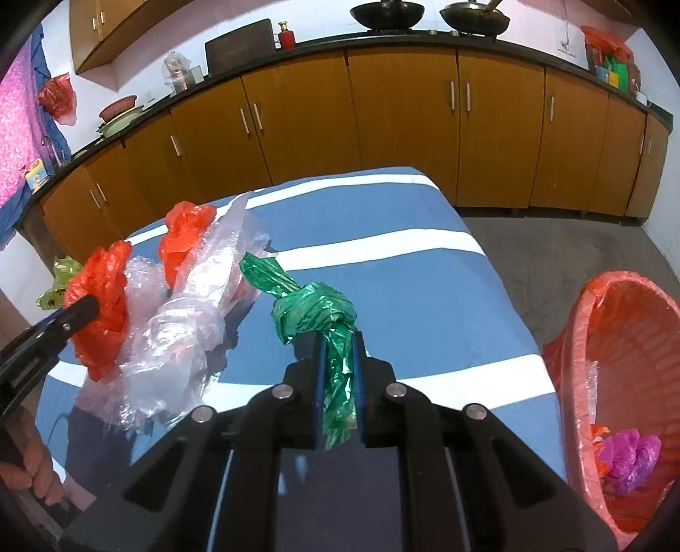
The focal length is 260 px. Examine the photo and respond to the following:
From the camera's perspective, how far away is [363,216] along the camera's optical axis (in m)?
0.257

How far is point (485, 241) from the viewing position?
36.49 inches

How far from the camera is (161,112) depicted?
0.765 m

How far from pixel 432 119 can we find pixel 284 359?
0.927 m

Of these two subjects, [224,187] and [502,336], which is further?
[224,187]

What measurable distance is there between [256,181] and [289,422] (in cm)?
109.6

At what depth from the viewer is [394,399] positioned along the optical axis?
0.073 meters

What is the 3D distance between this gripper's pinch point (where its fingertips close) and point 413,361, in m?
0.048

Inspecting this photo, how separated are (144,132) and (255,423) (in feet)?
4.486

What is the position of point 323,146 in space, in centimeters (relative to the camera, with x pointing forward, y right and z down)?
(88.5, -5.6, -48.4)

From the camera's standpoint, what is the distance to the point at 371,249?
220mm

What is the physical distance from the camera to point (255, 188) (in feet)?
3.403

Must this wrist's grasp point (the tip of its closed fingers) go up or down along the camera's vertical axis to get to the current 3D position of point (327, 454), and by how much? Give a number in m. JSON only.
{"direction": "down", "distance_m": 0.057}

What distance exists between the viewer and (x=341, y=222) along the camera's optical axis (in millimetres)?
256

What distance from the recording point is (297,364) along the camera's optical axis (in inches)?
3.62

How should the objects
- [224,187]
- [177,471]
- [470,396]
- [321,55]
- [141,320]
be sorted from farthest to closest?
1. [224,187]
2. [321,55]
3. [141,320]
4. [470,396]
5. [177,471]

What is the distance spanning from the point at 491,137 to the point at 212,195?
1.212 meters

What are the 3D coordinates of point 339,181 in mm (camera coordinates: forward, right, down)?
(317, 1, -121)

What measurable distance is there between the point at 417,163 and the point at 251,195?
2.476 feet

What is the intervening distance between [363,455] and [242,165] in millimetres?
1090

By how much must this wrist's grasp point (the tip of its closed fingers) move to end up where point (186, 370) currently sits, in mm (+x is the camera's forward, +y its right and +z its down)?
(3, -94, 20)

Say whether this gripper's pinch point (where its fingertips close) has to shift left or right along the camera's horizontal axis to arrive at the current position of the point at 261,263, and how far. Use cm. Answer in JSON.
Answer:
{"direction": "left", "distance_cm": 4.6}

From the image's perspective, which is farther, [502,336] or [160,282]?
[160,282]

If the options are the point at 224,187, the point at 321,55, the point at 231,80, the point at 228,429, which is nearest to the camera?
the point at 228,429

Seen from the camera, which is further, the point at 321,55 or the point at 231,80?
the point at 231,80

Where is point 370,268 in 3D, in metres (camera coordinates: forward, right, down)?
(0.205, 0.025, -0.006)

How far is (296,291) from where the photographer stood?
132 millimetres
